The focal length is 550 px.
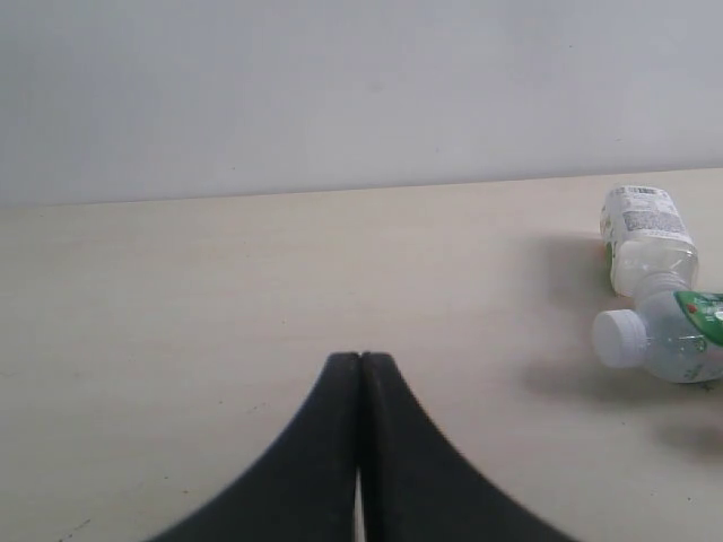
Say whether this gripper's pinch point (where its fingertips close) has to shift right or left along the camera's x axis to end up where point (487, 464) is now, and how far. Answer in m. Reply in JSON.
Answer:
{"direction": "right", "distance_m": 0.076}

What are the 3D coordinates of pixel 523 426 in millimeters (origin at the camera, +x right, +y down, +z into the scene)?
(108, 119, 369)

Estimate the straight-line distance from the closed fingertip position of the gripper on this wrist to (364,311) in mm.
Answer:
359

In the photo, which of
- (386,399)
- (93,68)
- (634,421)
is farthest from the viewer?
(93,68)

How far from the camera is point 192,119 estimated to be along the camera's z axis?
0.639 metres

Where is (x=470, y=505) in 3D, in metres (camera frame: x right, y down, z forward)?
(0.013, 0.030, 0.066)

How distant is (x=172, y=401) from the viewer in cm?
39.0

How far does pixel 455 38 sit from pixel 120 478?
0.545m

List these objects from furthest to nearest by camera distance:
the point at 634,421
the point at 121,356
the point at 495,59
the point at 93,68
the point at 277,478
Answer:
1. the point at 495,59
2. the point at 93,68
3. the point at 121,356
4. the point at 634,421
5. the point at 277,478

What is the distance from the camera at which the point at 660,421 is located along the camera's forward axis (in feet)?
1.223

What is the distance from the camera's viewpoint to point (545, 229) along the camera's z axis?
60.9 cm

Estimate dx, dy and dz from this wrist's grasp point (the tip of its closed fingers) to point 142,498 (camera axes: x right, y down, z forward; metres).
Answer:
(-0.127, 0.114, 0.204)

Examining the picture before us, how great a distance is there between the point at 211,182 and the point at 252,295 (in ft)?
0.769

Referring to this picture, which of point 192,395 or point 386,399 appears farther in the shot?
point 192,395

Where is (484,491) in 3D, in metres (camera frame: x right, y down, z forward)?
(0.015, 0.030, 0.069)

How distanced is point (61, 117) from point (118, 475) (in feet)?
1.428

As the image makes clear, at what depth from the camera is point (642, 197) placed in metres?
0.534

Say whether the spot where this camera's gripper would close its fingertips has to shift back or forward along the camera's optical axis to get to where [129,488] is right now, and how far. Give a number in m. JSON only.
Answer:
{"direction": "forward", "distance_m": 0.210}

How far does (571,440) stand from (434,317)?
147 millimetres

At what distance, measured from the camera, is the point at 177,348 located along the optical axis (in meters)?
0.438

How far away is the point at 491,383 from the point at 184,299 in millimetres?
273

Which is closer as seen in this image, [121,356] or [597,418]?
[597,418]

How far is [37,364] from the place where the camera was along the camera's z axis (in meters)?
0.423

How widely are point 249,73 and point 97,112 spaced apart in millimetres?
172

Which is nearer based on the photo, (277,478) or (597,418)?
(277,478)

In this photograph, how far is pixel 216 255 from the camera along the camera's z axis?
0.562 m

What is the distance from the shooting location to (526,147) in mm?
726
